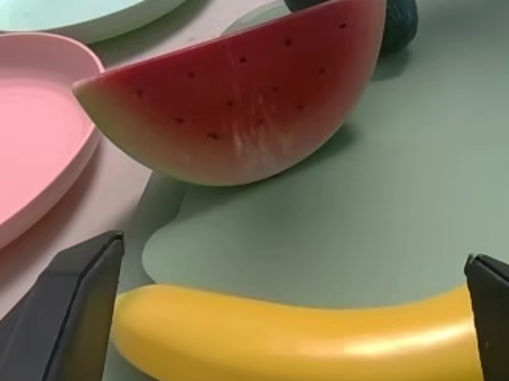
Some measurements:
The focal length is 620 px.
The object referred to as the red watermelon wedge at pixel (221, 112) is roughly 110 mm long.
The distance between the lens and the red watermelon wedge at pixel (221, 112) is 241 mm.
